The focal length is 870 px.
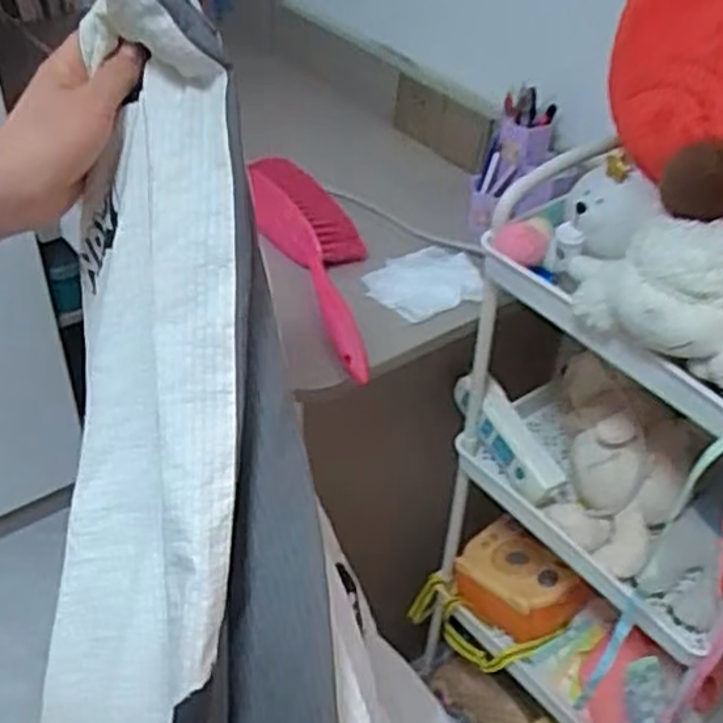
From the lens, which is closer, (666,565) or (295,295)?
(295,295)

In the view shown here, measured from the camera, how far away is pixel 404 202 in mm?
1399

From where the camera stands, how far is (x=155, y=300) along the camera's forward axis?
1.463 ft

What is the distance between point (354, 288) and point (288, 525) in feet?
1.757

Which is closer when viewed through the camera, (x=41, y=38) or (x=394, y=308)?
(x=394, y=308)

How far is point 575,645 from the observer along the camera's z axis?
1.188 meters

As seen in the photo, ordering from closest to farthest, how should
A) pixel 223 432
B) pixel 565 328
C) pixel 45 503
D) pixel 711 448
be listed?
1. pixel 223 432
2. pixel 711 448
3. pixel 565 328
4. pixel 45 503

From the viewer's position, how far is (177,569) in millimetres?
427

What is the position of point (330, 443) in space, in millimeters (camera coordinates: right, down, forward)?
(-41, 109, 1151)

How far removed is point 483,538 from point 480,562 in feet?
0.152

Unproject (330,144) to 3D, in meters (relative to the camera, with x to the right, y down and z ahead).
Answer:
(-0.049, -0.341, 1.385)

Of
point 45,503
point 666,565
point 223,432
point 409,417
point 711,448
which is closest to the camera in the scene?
point 223,432

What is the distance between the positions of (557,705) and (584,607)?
0.449ft

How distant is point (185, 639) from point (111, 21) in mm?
316

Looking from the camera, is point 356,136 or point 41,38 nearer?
point 41,38

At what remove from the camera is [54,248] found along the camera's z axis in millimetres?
1263

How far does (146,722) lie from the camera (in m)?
0.461

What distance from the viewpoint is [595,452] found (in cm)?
96.2

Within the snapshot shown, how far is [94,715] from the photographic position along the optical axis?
0.498 metres

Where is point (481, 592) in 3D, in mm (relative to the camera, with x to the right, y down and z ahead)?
(164, 317, 1181)

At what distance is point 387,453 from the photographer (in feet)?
3.779

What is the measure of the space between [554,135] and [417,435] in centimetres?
42.8

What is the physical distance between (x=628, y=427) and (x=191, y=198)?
2.080 feet
